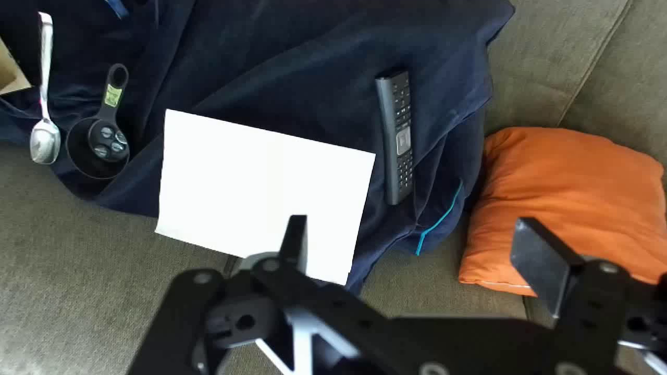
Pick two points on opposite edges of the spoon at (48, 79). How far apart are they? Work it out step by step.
Actual size ≈ 19.9 cm
Endpoints: (43, 164), (52, 24)
Apparent size = sqrt((52 - 43)^2 + (164 - 24)^2) = 140 px
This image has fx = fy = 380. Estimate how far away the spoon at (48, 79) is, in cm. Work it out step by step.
Depth = focal length * actual size / apparent size = 380 * 19.9 / 140 = 54.0 cm
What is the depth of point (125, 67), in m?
0.50
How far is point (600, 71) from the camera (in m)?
0.75
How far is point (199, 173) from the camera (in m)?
0.52
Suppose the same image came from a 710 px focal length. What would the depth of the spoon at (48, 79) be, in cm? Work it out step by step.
Depth = focal length * actual size / apparent size = 710 * 19.9 / 140 = 100.9 cm
